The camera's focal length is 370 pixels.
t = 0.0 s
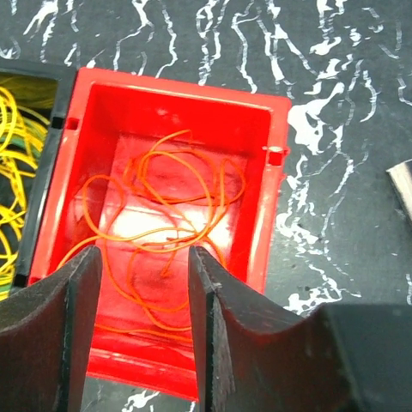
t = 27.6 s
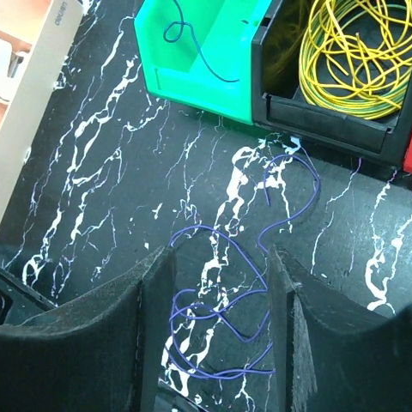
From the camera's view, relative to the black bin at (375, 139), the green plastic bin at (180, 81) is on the left.
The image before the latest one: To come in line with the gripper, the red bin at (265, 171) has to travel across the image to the left.
